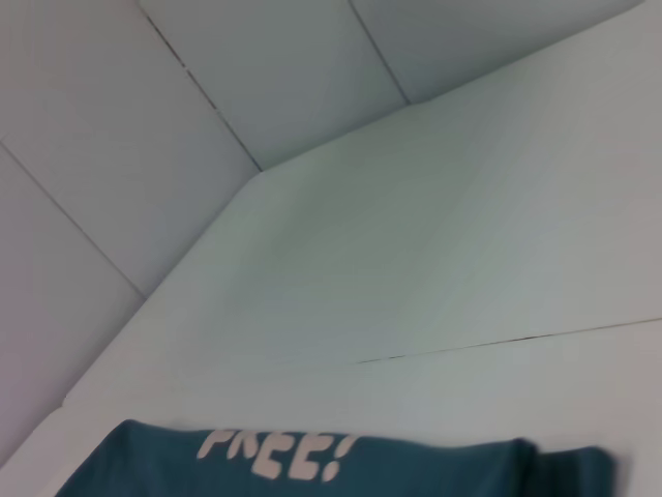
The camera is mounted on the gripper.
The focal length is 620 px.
**The lettering near (266, 466) or the pale panelled wall near (207, 83), farther from camera?**
pale panelled wall

**does the camera sit more than 700 mm from the spot at pixel (389, 36)
Yes or no?**
Yes

**From where the camera sits, does the spot at pixel (336, 217) lie nearer than the spot at pixel (608, 75)? Yes or no?**
No

**Which one is farther, camera-wise: the spot at pixel (640, 49) or the spot at pixel (345, 443)?**
spot at pixel (640, 49)

